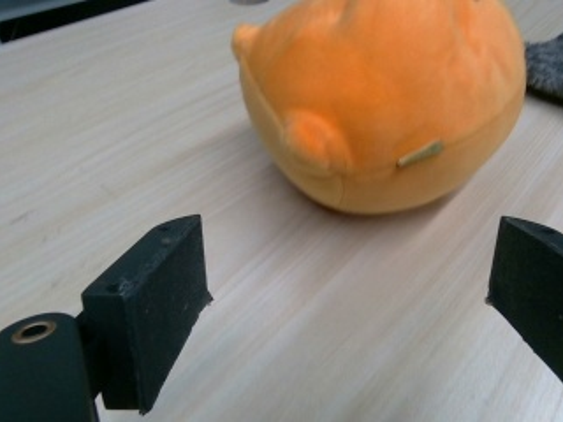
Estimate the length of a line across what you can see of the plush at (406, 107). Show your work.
Physical size ≈ 12.8 cm
Endpoints: (247, 107), (521, 107)
Size in the image = 521 − 247 = 274 px
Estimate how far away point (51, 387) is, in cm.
4.9
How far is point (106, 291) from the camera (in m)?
0.064
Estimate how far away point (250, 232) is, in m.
0.209
